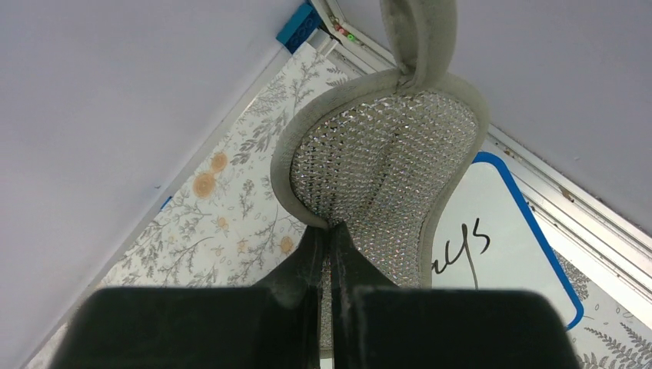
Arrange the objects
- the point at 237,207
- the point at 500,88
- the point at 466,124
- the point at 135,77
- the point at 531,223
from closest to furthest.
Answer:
the point at 466,124
the point at 531,223
the point at 500,88
the point at 135,77
the point at 237,207

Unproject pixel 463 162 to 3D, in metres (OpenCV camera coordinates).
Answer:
(0.052, -0.010, 0.130)

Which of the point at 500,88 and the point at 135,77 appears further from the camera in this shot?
the point at 135,77

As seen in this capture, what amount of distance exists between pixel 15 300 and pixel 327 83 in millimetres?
539

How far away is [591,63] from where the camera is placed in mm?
217

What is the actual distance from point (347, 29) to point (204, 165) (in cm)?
28.6

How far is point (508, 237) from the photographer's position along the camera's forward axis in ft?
0.769

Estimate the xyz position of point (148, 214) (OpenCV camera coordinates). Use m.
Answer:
(-0.282, 0.040, 0.516)

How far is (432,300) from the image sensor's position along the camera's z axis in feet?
0.110

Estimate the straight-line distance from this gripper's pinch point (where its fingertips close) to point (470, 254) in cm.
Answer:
13.9

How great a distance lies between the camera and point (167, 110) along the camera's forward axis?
1.409 ft

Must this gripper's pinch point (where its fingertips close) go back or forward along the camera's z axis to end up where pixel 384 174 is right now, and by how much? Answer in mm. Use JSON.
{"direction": "back", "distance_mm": 27}

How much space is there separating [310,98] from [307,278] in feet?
1.272

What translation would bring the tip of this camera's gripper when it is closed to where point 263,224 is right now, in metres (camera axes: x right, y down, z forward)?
(-0.086, 0.030, 0.290)

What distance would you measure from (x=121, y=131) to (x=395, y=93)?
41.0 centimetres

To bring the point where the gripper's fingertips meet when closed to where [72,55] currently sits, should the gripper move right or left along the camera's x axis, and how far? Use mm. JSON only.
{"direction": "left", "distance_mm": 244}

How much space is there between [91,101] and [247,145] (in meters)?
0.184

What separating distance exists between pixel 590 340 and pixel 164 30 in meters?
0.524

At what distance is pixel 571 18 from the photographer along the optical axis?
19.9 centimetres

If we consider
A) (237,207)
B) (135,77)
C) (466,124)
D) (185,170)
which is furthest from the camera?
(185,170)

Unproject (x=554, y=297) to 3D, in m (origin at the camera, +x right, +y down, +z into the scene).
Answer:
(0.185, 0.090, 0.269)

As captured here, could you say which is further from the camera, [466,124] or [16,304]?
[16,304]

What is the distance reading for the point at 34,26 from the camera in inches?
11.06

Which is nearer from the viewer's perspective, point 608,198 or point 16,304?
point 608,198

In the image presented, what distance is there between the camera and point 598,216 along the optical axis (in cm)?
34.5

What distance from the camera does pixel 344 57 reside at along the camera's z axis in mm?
451

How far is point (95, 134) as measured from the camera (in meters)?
0.384
